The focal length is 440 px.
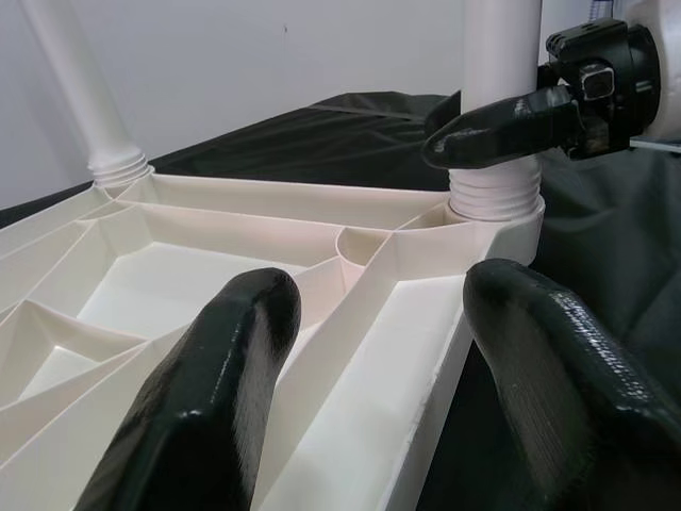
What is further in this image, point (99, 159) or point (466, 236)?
point (99, 159)

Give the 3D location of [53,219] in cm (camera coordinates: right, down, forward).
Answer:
(-21.7, -2.6, 32.6)

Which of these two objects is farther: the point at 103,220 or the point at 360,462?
the point at 103,220

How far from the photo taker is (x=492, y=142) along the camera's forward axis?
0.22 metres

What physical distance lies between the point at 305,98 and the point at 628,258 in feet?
2.18

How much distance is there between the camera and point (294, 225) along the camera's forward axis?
29.3 centimetres

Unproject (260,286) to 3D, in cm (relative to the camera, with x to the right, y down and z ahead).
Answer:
(-1.7, 0.6, 8.5)

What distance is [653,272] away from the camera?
0.883 ft

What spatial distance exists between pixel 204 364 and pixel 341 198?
25.5 centimetres

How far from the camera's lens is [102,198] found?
1.192 ft

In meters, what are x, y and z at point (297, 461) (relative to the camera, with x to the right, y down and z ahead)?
(-0.018, 0.076, 0.163)

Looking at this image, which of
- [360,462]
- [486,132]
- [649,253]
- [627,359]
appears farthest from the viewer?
[649,253]

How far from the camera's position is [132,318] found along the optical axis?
27.0 cm

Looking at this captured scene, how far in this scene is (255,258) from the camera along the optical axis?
31.5 cm

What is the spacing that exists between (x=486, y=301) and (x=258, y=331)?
0.156ft

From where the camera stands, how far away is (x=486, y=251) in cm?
23.8

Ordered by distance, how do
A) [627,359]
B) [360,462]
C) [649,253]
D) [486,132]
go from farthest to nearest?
[649,253] → [486,132] → [360,462] → [627,359]

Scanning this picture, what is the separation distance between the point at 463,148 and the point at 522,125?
0.096 ft

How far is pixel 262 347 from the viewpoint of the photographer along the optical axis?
0.08 m

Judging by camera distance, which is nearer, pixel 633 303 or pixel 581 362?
pixel 581 362

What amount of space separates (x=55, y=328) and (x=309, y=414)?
162mm

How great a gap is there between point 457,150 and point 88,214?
283 mm

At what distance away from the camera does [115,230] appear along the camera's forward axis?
34.6cm
